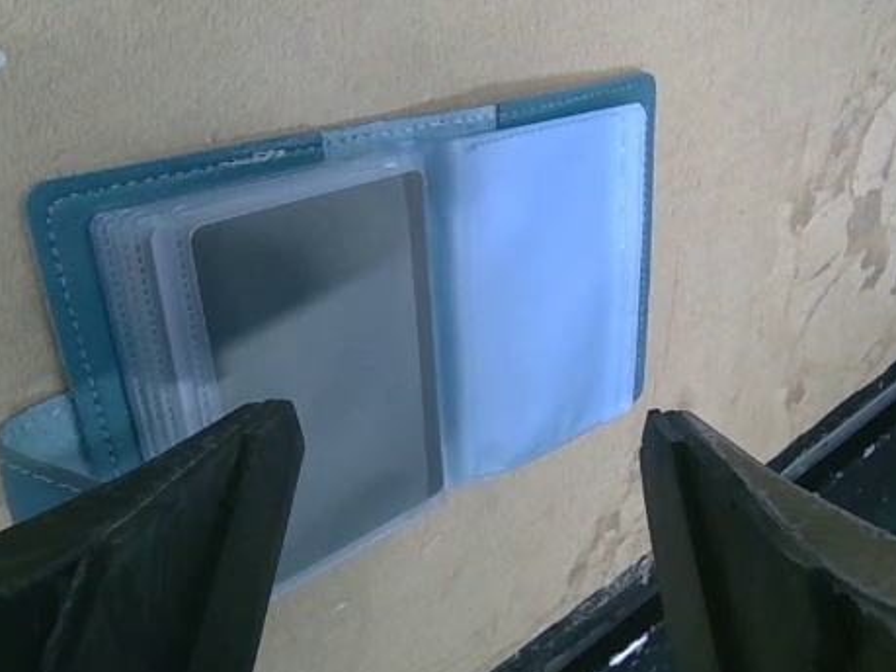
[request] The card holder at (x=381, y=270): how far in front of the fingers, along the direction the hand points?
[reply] Around 1.8 inches forward.
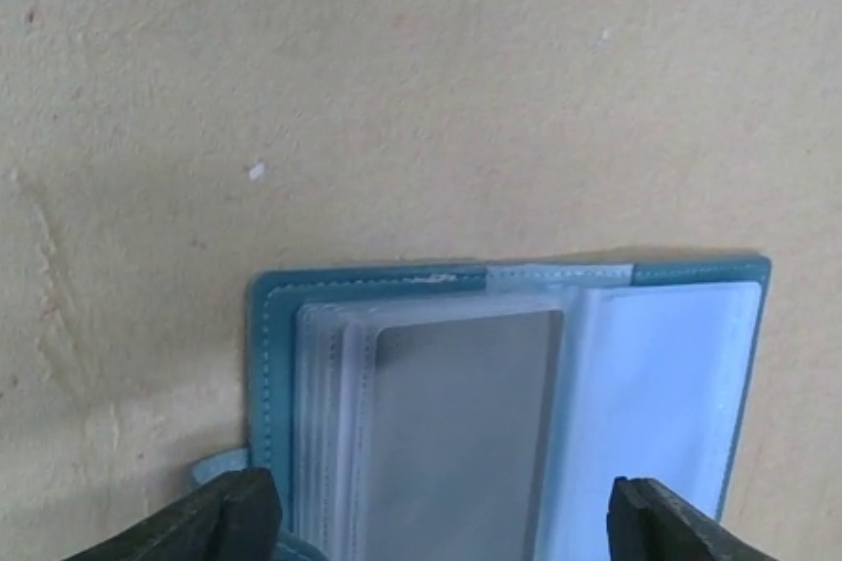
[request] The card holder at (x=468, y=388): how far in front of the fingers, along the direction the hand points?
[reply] Around 1.7 inches forward.
